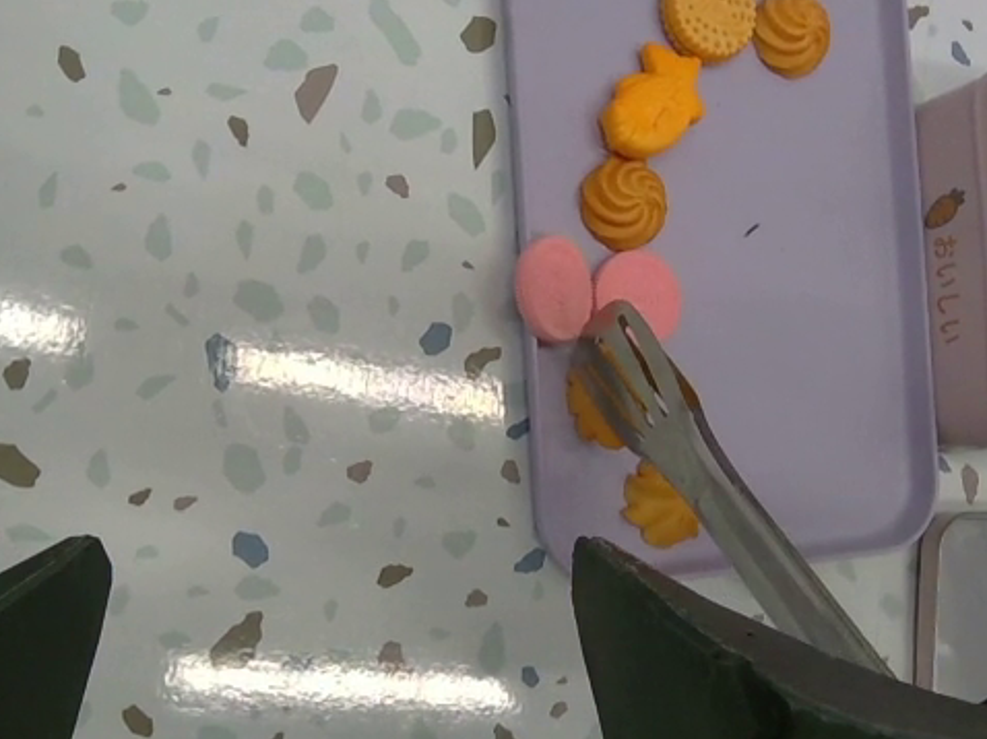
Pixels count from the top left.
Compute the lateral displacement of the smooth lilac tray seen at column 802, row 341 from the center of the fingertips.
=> right 8.5in
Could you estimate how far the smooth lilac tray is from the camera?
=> 15.3in
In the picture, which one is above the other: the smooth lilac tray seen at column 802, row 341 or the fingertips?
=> the smooth lilac tray seen at column 802, row 341
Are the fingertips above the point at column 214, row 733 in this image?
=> yes
